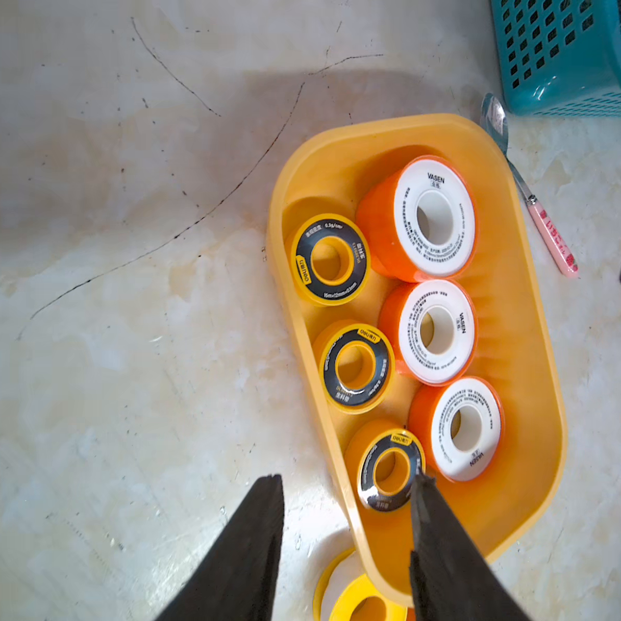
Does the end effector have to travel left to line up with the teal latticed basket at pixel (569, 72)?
No
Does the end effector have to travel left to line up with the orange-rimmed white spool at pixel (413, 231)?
No
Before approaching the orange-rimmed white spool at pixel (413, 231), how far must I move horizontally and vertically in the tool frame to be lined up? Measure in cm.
Right by 4.3 cm, up by 3.2 cm
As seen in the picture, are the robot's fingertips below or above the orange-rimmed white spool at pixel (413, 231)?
Below
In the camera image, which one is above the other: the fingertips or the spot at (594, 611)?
The fingertips
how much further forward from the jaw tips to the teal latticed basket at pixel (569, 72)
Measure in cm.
About 22.8 cm
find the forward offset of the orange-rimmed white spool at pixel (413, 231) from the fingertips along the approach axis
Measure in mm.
About 134 mm
